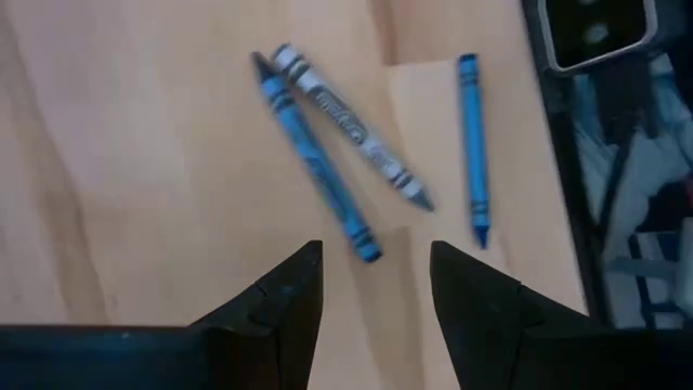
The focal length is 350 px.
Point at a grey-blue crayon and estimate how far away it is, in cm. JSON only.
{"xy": [292, 64], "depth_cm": 13.1}
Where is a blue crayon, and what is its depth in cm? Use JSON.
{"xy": [273, 85], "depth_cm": 12.8}
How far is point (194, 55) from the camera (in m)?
0.12
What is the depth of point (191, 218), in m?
0.12
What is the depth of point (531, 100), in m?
0.19
